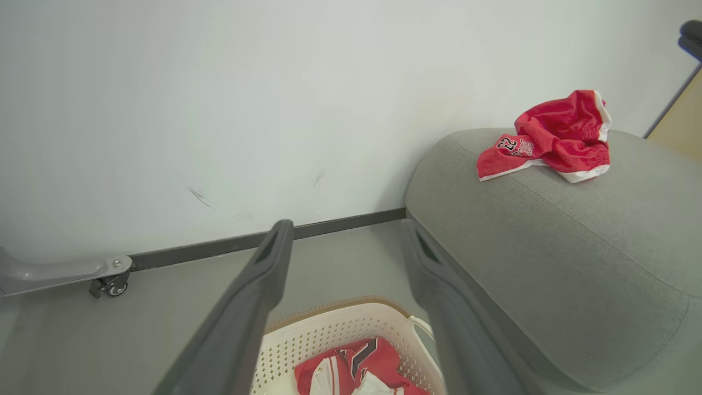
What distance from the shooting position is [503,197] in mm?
517

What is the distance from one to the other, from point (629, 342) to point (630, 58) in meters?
1.088

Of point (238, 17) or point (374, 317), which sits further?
point (374, 317)

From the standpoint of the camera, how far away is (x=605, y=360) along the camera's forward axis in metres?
0.388

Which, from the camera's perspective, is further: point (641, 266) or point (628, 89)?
point (628, 89)

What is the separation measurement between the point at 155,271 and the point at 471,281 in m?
0.703

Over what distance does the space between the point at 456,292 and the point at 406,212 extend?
754 mm

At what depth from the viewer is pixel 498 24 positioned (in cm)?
59.9

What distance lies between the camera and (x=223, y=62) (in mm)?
427

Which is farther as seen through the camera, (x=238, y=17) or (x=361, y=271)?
(x=361, y=271)

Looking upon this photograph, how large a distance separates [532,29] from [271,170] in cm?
72.1

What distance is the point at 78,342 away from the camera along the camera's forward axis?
1.459 ft

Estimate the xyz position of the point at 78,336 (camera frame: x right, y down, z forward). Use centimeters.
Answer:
(-48.9, 26.4, 45.2)

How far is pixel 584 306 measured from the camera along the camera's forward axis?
1.321ft

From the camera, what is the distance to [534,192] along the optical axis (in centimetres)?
48.2

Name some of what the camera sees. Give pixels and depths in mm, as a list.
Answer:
- seat [548, 231]: 450 mm
- basket [340, 329]: 456 mm

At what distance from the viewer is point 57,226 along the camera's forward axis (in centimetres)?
45.4

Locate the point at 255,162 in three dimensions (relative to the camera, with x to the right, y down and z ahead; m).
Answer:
(-0.197, -0.057, 0.558)
